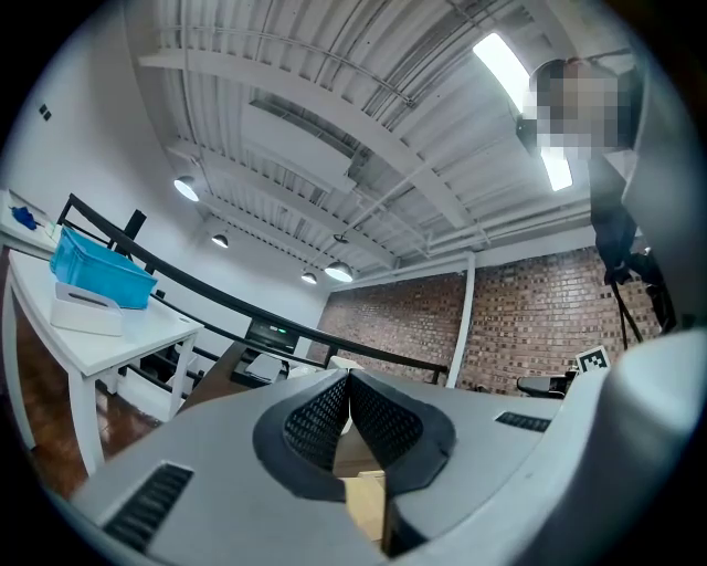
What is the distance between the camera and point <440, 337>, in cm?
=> 221.0
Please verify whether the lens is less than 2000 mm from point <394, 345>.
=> No.
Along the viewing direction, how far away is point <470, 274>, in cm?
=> 204.5
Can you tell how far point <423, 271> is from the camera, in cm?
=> 305.7
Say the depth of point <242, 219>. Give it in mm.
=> 4135
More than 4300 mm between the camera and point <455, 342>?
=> No.
